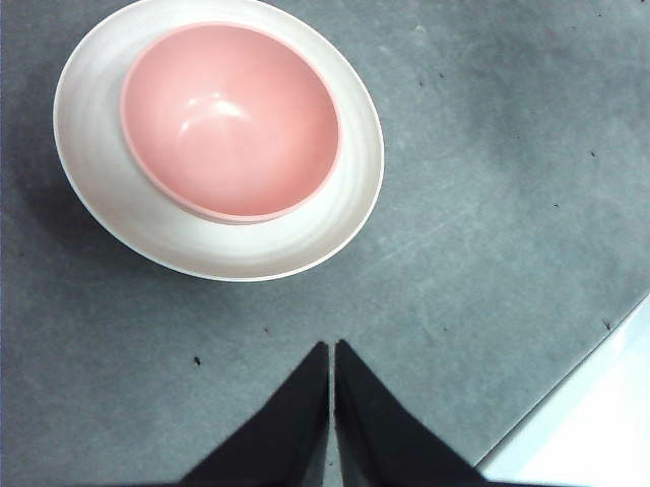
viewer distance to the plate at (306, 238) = 0.268m
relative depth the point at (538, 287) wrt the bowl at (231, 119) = 0.062m
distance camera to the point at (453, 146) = 0.379m
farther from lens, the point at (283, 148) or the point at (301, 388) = the point at (283, 148)
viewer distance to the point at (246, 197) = 0.291m
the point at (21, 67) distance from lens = 0.281m
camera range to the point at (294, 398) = 0.090m
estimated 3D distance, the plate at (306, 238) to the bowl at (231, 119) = 0.103m
